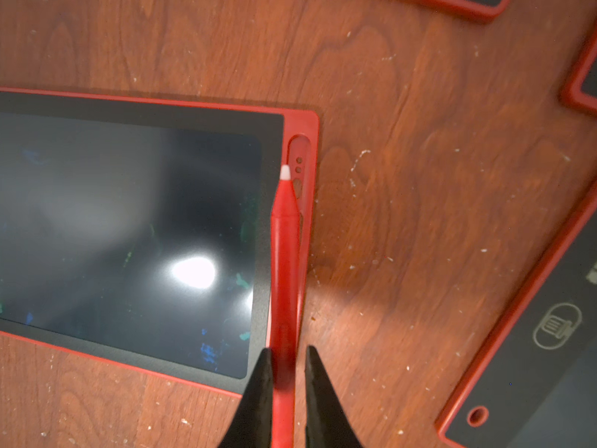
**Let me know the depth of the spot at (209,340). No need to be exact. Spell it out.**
Fourteen centimetres

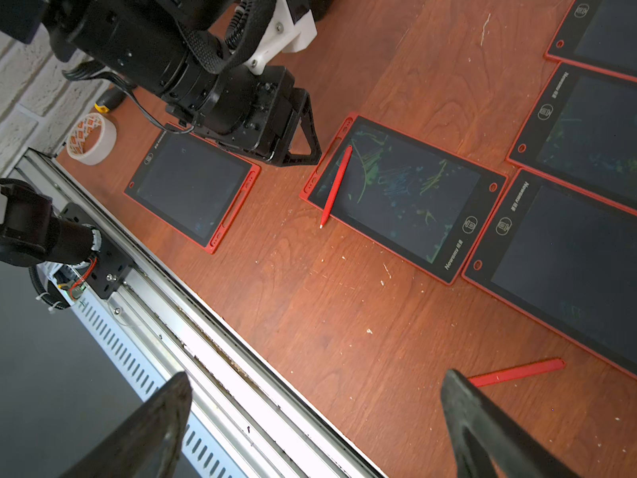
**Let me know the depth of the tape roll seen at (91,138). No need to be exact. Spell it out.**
Fifty-one centimetres

